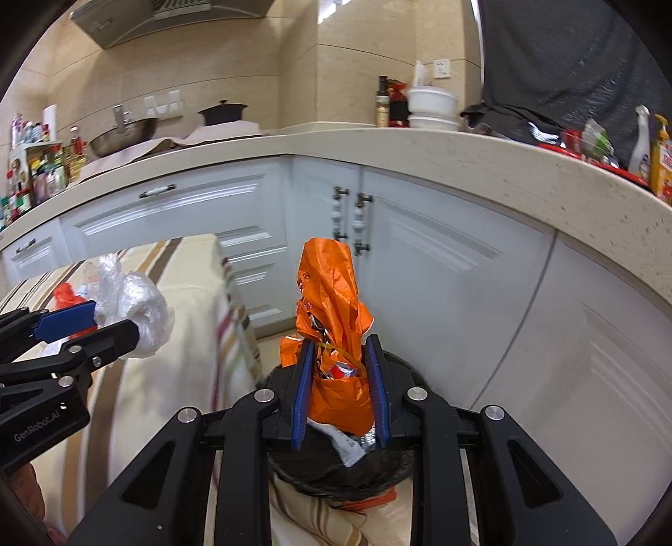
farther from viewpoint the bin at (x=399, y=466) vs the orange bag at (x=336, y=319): bin
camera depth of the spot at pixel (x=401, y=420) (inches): 2.7
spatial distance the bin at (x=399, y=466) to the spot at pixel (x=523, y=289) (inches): 10.1
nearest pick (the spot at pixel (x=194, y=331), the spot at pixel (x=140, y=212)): spot at pixel (x=194, y=331)
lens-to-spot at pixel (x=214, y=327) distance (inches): 10.6
